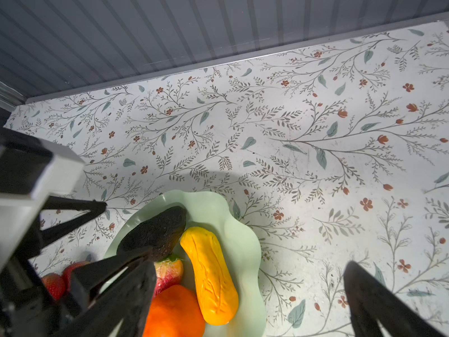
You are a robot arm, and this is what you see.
Question: Which side is the red strawberry seen at (53, 281) on compared to the mint-green fruit bowl seen at (206, 206) in the image, right or left?
[1] right [2] left
Answer: [2]

Question: In the image, to move the partly hidden orange seen at (174, 318) to the dark avocado seen at (158, 233), is the direction down or up?
[1] up [2] down
Answer: [1]

Question: I need the dark avocado seen at (158, 233) lined up with the gripper without moving the gripper. Should I move it left or right, as it appears in the image?
[1] left [2] right
Answer: [2]

Question: In this image, should the gripper shift left or right to narrow the gap between itself and the partly hidden orange seen at (174, 318)?
[1] right [2] left
Answer: [2]

